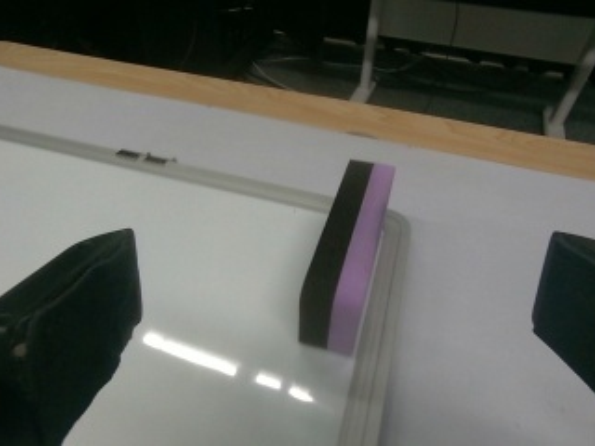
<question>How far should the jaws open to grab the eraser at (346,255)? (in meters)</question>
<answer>0.027 m</answer>
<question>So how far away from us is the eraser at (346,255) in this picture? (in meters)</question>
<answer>0.192 m</answer>
